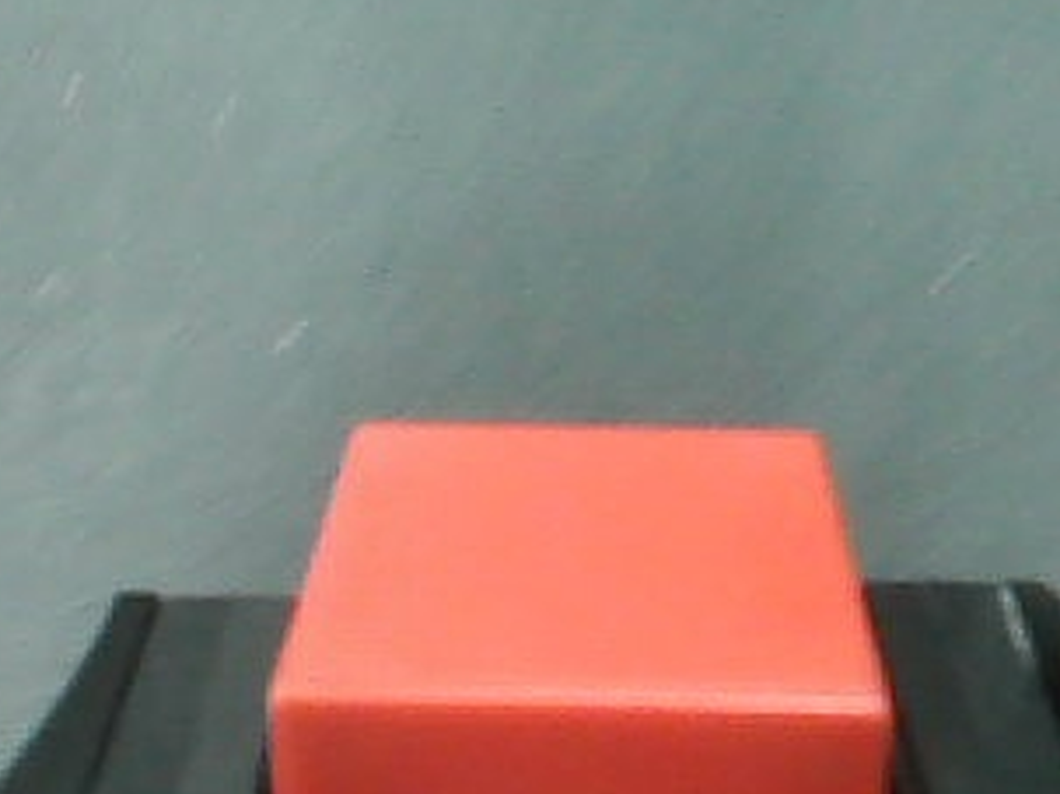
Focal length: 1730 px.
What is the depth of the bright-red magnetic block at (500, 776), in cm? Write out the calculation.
Physical span ≈ 3.4 cm
Endpoints: (271, 776), (893, 776)
Span in the image = 893 - 271 = 622 px
Distance from the camera = focal length * physical span / span in the image = 1730 * 3.4 / 622 = 9.5 cm
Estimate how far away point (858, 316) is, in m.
0.298
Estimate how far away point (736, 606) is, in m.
0.100
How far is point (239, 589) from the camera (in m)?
0.294
